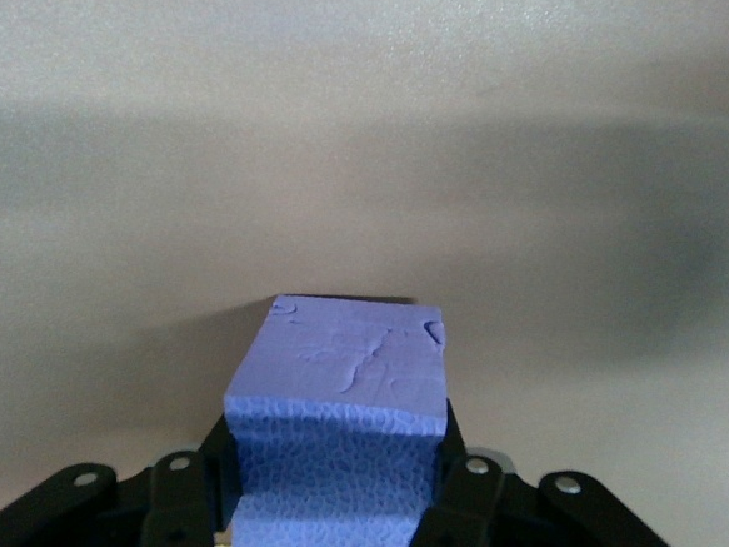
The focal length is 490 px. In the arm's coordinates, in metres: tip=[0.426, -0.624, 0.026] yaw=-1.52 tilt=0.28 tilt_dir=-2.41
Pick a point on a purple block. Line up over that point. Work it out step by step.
Purple block: at (335, 397)
Going straight down, the gripper lands at: (341, 435)
Offset right in the image: about -0.004 m
Offset up in the image: about 0.037 m
Image right, in the arm's axes = (cos(yaw), sin(yaw)) = (cos(-1.52), sin(-1.52)) = (0.051, -0.999)
Image up, in the arm's axes = (-sin(yaw), cos(yaw)) = (0.999, 0.051)
Move = offset right * image right + offset up * image up = -0.004 * (0.051, -0.999) + 0.037 * (0.999, 0.051) = (0.037, 0.006) m
Goal = tip + move = (0.426, -0.624) + (0.037, 0.006) = (0.463, -0.618) m
Distance to move = sqrt(0.037^2 + 0.006^2) = 0.037 m
Already lined up (within 0.02 m)? 0.037 >= 0.02, so no
